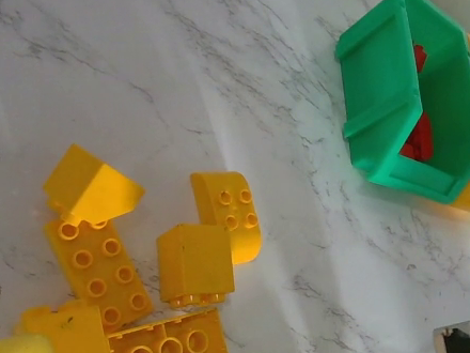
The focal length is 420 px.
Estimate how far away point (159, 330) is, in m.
0.218
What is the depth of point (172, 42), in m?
0.297
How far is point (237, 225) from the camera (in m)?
0.262
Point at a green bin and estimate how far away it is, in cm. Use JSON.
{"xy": [385, 93], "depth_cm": 36.0}
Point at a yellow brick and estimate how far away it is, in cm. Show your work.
Pixel: (194, 262)
Edges: (193, 225), (198, 304)
Apparent size = sqrt((198 - 193)^2 + (304 - 225)^2) = 79 px
Actual size ≈ 4.3 cm
Depth = focal length * actual size / apparent size = 420 * 4.3 / 79 = 22.9 cm
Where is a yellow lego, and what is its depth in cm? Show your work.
Pixel: (223, 197)
Edges: (218, 174), (239, 263)
Apparent size = sqrt((239 - 218)^2 + (263 - 174)^2) = 91 px
Actual size ≈ 5.9 cm
Depth = focal length * actual size / apparent size = 420 * 5.9 / 91 = 27.2 cm
